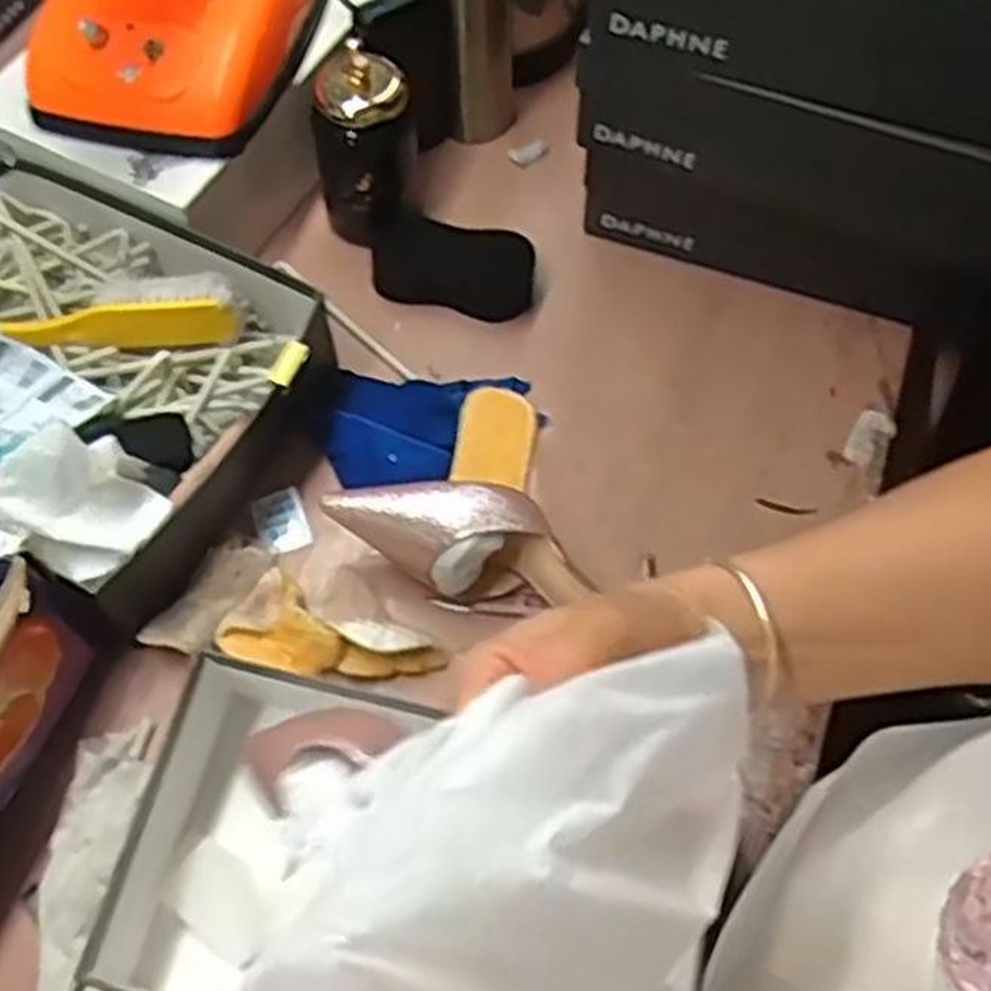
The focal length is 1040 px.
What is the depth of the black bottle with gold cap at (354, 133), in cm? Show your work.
Edges: (358, 45), (358, 246)
Actual span: about 15.3 cm
Span in the image = 246 - 45 = 201 px
Depth = focal length * actual span / span in the image = 1040 * 15.3 / 201 = 79.2 cm
